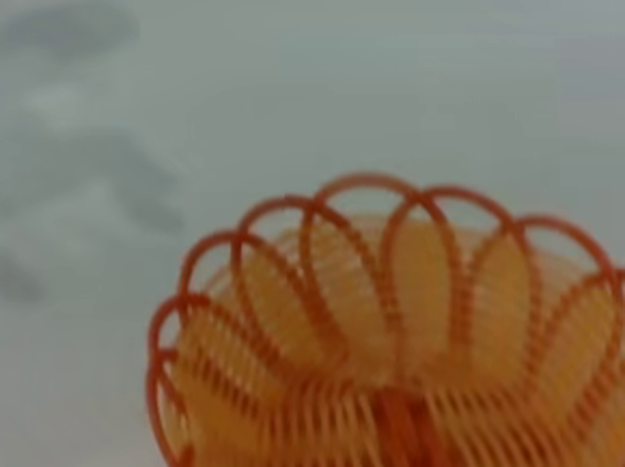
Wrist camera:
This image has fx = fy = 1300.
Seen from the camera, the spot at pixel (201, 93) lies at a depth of 22.3 inches.
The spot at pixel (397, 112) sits 21.8 inches from the camera.
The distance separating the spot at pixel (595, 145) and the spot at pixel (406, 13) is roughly 5.5 inches.
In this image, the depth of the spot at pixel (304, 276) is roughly 15.5 inches.
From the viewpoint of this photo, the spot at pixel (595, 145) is 21.0 inches away.
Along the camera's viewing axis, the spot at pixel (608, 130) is 21.3 inches out.
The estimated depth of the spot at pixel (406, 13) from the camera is 24.8 inches.
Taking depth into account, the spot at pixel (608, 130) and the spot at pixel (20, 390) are 10.5 inches apart.
